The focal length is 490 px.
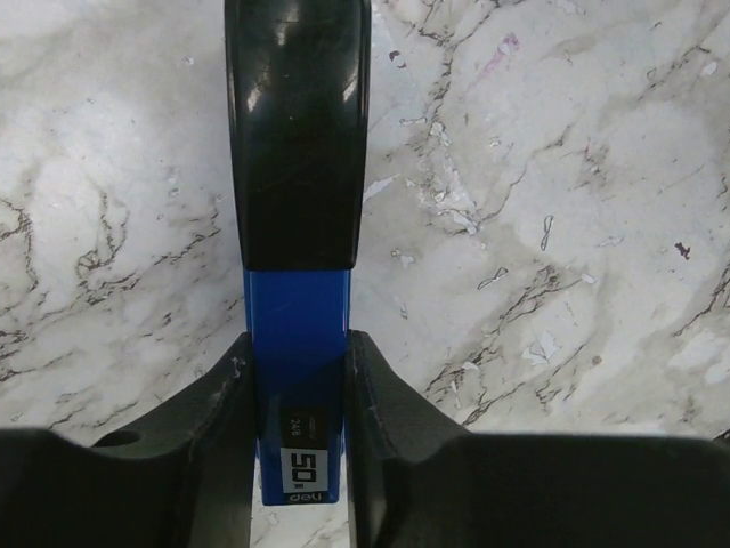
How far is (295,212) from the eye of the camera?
10.6 centimetres

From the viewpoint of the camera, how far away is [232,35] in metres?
0.095

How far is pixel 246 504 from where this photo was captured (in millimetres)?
103

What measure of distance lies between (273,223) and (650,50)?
149mm

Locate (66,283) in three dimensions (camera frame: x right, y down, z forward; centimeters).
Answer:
(-9.2, 0.3, 14.6)

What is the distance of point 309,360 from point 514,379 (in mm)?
103

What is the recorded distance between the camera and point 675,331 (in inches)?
8.17

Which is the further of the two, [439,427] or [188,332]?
[188,332]

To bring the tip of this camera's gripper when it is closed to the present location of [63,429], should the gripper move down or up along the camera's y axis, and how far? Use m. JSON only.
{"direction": "down", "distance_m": 0.032}

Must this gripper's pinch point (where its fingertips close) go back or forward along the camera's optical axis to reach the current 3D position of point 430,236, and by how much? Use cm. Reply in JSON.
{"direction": "forward", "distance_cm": 2.3}

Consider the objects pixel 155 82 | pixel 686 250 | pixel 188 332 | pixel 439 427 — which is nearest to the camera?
pixel 439 427

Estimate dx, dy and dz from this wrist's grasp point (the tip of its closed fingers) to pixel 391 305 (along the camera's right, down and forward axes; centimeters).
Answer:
(2.7, -1.0, 2.6)

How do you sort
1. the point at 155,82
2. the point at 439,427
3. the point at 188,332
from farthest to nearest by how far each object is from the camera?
the point at 188,332 > the point at 155,82 > the point at 439,427

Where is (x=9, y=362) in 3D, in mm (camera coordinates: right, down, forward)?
(-113, 28, 147)

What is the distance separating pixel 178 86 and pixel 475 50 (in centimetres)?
9.2

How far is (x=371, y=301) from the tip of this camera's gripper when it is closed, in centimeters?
3.3

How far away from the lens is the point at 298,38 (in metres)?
0.096

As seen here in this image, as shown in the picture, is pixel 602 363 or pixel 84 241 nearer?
pixel 84 241

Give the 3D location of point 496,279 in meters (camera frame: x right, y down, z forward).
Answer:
(0.047, 0.002, 0.181)

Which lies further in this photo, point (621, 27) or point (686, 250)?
point (686, 250)

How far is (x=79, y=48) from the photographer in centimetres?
13.2

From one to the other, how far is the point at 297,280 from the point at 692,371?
0.618 ft

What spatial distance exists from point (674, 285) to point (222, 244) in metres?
0.174

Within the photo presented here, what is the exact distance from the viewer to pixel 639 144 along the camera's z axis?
18.2 cm

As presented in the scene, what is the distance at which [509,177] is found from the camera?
17.3 cm

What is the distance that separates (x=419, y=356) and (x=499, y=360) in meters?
0.032

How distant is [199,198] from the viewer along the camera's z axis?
149 millimetres
